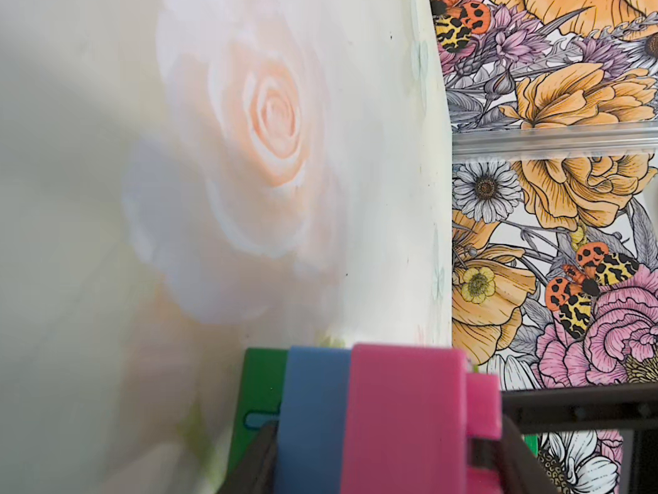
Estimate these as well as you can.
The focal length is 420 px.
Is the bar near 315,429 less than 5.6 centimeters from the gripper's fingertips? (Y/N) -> Y
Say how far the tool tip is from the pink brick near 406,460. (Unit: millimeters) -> 25 millimeters
